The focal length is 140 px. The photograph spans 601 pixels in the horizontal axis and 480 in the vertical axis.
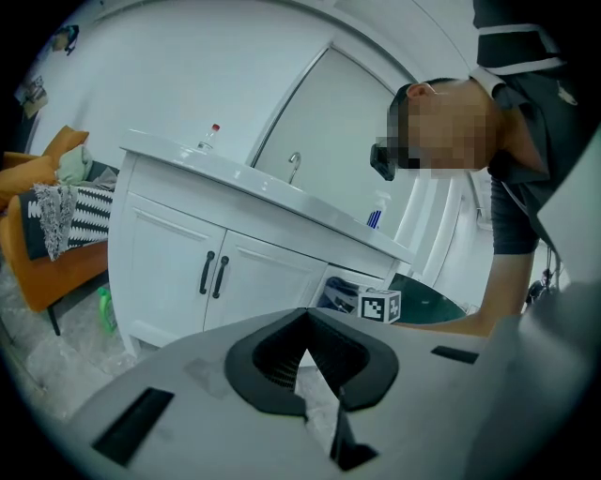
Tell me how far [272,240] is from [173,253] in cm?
24.6

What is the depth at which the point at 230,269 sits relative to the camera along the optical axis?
32.3cm

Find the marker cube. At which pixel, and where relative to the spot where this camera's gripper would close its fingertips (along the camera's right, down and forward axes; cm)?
(378,305), offset (15.1, 8.5, 15.0)

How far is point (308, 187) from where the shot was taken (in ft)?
3.209

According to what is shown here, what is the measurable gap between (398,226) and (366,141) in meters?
0.923

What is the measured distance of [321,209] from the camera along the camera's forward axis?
12.53 inches

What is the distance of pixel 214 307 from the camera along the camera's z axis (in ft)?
1.081

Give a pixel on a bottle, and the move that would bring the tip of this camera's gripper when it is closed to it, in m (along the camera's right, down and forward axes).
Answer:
(211, 136), offset (-0.392, -0.491, 0.351)

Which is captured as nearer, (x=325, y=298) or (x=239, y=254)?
(x=239, y=254)

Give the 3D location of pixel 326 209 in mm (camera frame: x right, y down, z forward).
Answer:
(55, -69, 322)

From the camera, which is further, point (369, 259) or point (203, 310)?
point (369, 259)

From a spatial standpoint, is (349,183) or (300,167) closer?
(300,167)

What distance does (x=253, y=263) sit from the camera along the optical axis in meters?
0.337

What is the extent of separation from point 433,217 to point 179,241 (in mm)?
2449

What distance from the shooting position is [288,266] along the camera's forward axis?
1.205 ft

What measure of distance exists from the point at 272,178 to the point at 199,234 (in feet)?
0.675

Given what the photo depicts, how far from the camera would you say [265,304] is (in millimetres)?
373

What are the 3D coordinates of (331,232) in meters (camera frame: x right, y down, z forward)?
(0.075, -0.020, 0.371)

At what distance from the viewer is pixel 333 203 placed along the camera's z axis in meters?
1.066
